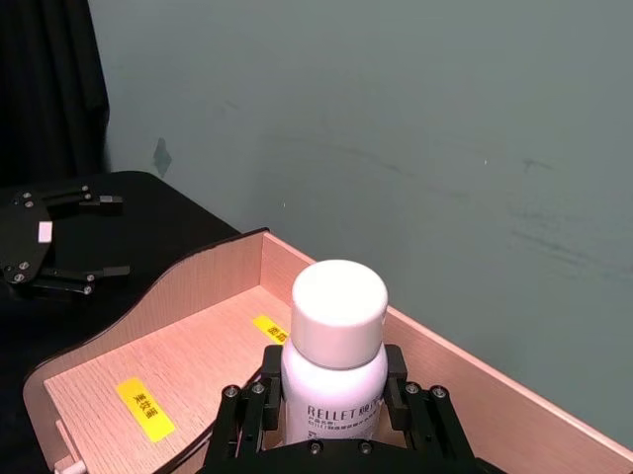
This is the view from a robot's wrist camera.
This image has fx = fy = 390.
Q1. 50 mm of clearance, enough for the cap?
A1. yes

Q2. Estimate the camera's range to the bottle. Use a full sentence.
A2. The camera sees the bottle at a depth of 127 mm.

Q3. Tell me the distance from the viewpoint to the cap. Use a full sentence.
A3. The distance between the lens and the cap is 131 mm.

